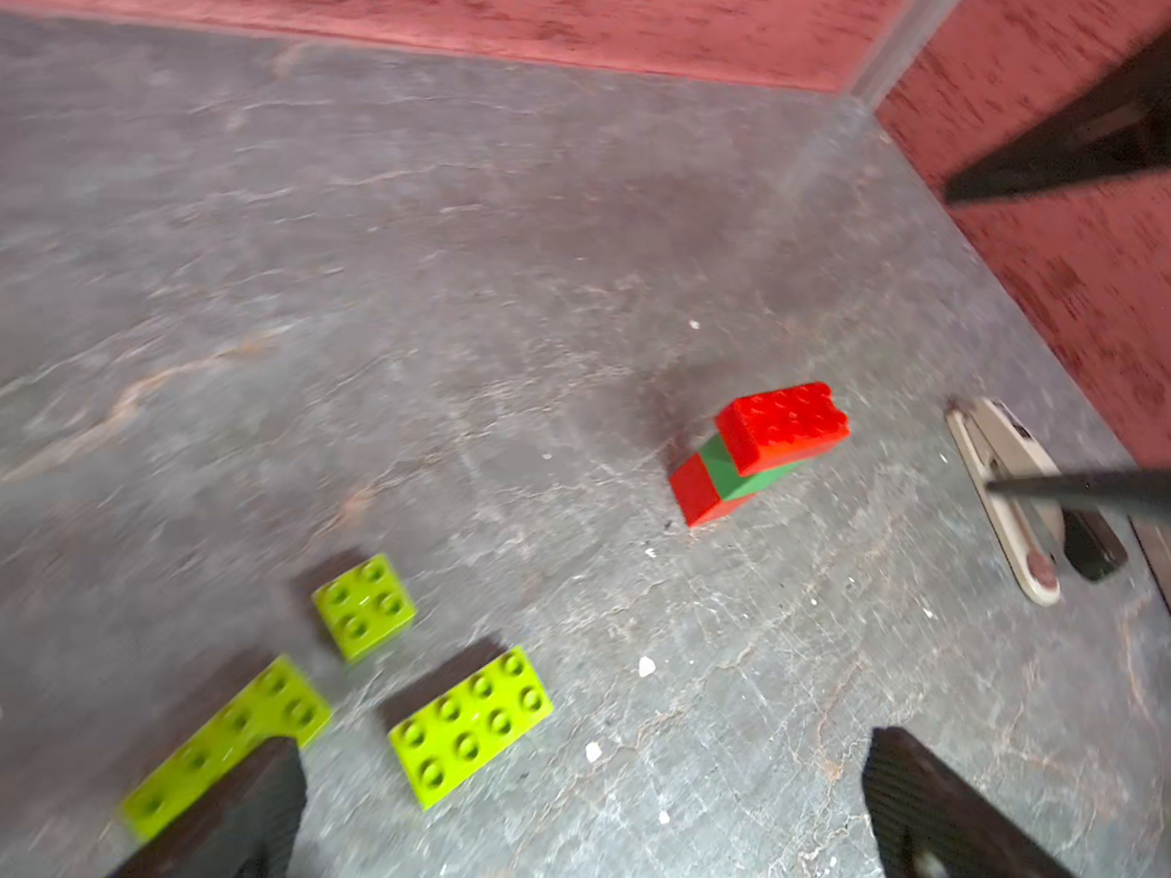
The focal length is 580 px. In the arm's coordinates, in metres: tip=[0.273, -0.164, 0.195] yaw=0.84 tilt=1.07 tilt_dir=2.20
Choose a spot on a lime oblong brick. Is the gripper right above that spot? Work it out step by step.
Lime oblong brick: at (279, 707)
Where the gripper would land: (439, 796)
Error right in the picture ≈ -0.065 m
Error up in the picture ≈ 0.028 m
Picture right, in the arm's axes = (cos(yaw), sin(yaw)) = (cos(0.84), sin(0.84)) = (0.667, 0.745)
Picture up, in the arm's axes = (-sin(yaw), cos(yaw)) = (-0.745, 0.667)
Move = error right × picture right + error up × picture up = -0.065 × (0.667, 0.745) + 0.028 × (-0.745, 0.667) = (-0.064, -0.030) m
New position = tip + move = (0.273, -0.164) + (-0.064, -0.030) = (0.209, -0.194) m
Distance to move = √((-0.064)² + (-0.030)²) = 0.071 m
Lined up (within 0.02 m)? 0.071 ≥ 0.02, so no
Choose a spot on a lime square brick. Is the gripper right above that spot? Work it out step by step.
Lime square brick: at (365, 607)
Where the gripper would land: (439, 796)
Error right in the picture ≈ -0.041 m
Error up in the picture ≈ 0.067 m
Picture right, in the arm's axes = (cos(yaw), sin(yaw)) = (cos(0.84), sin(0.84)) = (0.667, 0.745)
Picture up, in the arm's axes = (-sin(yaw), cos(yaw)) = (-0.745, 0.667)
Move = error right × picture right + error up × picture up = -0.041 × (0.667, 0.745) + 0.067 × (-0.745, 0.667) = (-0.077, 0.014) m
New position = tip + move = (0.273, -0.164) + (-0.077, 0.014) = (0.196, -0.150) m
Distance to move = √((-0.077)² + 0.014²) = 0.078 m
Lined up (within 0.02 m)? 0.078 ≥ 0.02, so no
